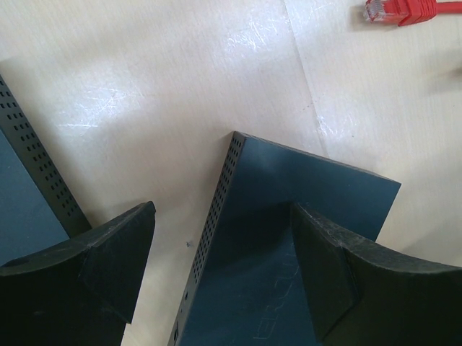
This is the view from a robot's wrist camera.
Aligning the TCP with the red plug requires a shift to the right.
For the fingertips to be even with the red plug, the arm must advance 0.069 m.
